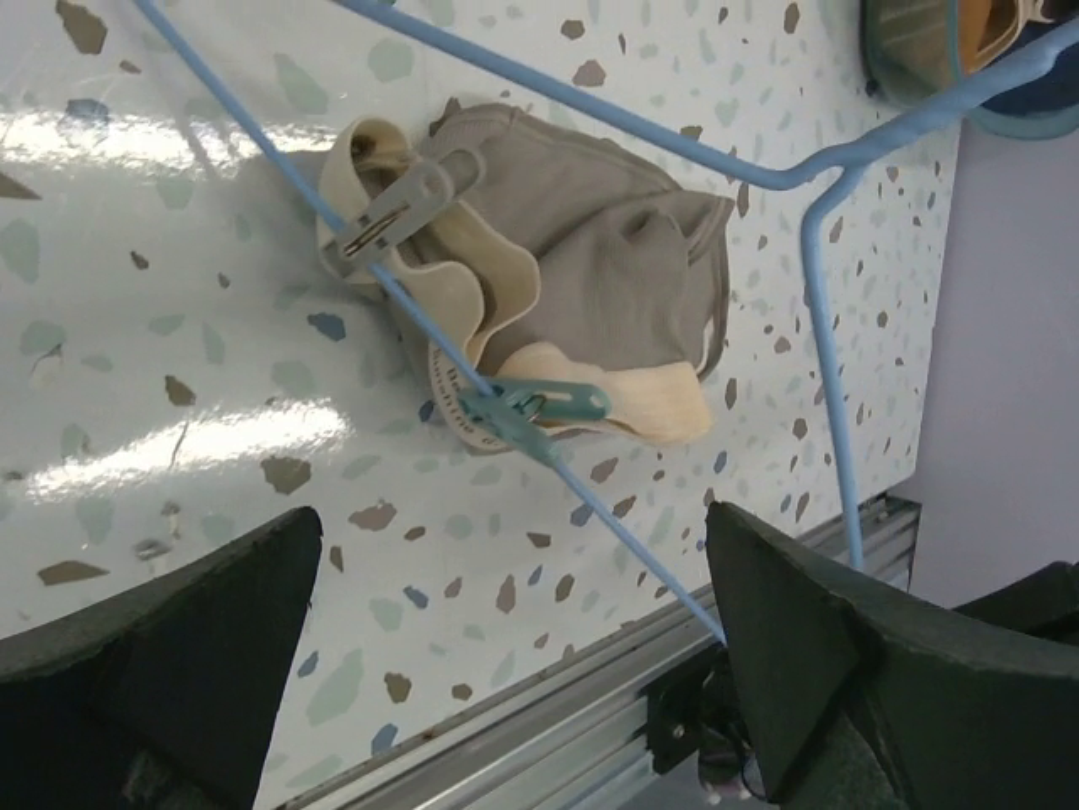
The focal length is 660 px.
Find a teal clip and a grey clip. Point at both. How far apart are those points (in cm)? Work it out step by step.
Teal clip: pixel (508, 414), depth: about 21.0 cm
Grey clip: pixel (432, 184), depth: about 16.5 cm
Difference in the image plane: about 6.0 cm
Depth difference = 21.0 - 16.5 = 4.5 cm
Distance = sqrt(difference in the image plane^2 + depth difference^2) = sqrt(6.0^2 + 4.5^2) = 7.5 cm
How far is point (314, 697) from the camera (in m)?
0.28
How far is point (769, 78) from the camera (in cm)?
39.1
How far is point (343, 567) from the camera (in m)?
0.27
